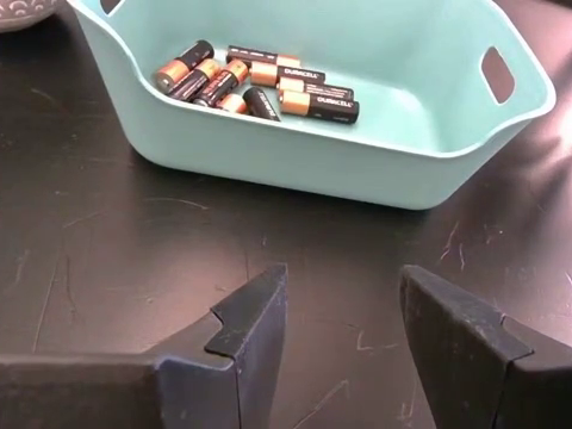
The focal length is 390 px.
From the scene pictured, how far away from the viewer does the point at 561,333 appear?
0.615ft

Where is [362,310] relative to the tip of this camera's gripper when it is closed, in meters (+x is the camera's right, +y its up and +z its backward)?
(0.021, -0.027, -0.080)

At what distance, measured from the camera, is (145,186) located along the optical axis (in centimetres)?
22.3

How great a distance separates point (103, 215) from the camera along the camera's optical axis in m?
0.208

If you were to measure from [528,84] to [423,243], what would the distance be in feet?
0.327

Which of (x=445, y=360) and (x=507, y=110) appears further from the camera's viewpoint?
(x=507, y=110)

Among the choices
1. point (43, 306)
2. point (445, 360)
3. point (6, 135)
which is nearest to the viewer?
point (445, 360)

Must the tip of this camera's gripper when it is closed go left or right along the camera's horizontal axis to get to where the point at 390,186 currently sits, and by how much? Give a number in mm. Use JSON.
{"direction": "right", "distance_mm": 40}

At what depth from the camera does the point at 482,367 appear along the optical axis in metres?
0.063

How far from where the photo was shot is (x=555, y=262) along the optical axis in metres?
0.214

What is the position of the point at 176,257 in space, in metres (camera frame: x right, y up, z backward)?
(-0.054, -0.022, -0.198)

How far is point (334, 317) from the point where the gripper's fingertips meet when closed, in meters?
0.082

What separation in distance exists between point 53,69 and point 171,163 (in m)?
0.132

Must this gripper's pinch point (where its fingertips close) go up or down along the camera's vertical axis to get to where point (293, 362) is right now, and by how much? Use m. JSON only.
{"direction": "down", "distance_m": 0.045}

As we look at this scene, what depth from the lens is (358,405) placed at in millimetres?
162

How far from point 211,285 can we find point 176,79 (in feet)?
0.467

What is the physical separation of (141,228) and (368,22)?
204mm

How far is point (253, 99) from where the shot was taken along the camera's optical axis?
261 millimetres

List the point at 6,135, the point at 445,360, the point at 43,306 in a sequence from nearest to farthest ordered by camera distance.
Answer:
the point at 445,360, the point at 43,306, the point at 6,135

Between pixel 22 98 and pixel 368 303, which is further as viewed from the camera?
pixel 22 98

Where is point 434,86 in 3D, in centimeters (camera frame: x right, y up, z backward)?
(10.8, 9.3, -27.5)

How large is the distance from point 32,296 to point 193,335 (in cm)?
14.9

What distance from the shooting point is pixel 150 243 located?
201mm

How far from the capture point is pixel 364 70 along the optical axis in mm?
295

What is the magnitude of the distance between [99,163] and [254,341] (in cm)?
19.8

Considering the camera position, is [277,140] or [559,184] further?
[559,184]

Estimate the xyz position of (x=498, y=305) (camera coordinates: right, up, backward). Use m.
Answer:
(0.111, -0.048, -0.194)
